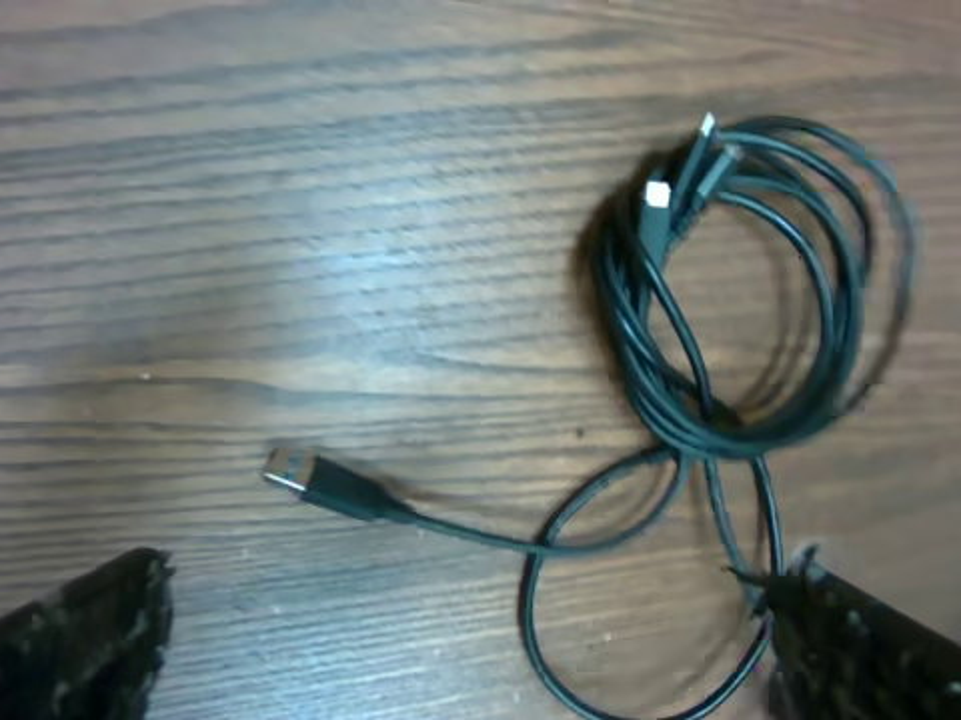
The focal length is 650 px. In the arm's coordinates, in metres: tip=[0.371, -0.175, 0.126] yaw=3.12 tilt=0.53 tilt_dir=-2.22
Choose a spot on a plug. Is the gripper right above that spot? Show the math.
Plug: at (305, 477)
Going straight down, the gripper lands at: (350, 447)
Offset right in the image ≈ -0.015 m
Offset up in the image ≈ -0.009 m
Image right, in the arm's axes = (cos(yaw), sin(yaw)) = (cos(3.12), sin(3.12)) = (-1.000, 0.022)
Image up, in the arm's axes = (-sin(yaw), cos(yaw)) = (-0.022, -1.000)
Move = offset right · image right + offset up · image up = -0.015 · (-1.000, 0.022) + (-0.009) · (-0.022, -1.000) = (0.015, 0.009) m
Goal = tip + move = (0.371, -0.175) + (0.015, 0.009) = (0.386, -0.166) m
Distance to move = √(0.015² + 0.009²) = 0.017 m
Lined up (within 0.02 m)? 0.017 < 0.02, so yes
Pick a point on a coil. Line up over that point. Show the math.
Coil: at (751, 281)
Going straight down, the gripper lands at: (350, 447)
Offset right in the image ≈ 0.165 m
Offset up in the image ≈ 0.063 m
Image right, in the arm's axes = (cos(yaw), sin(yaw)) = (cos(3.12), sin(3.12)) = (-1.000, 0.022)
Image up, in the arm's axes = (-sin(yaw), cos(yaw)) = (-0.022, -1.000)
Move = offset right · image right + offset up · image up = 0.165 · (-1.000, 0.022) + 0.063 · (-0.022, -1.000) = (-0.166, -0.059) m
Goal = tip + move = (0.371, -0.175) + (-0.166, -0.059) = (0.205, -0.234) m
Distance to move = √((-0.166)² + (-0.059)²) = 0.176 m
Lined up already (within 0.02 m)? 0.176 ≥ 0.02, so no
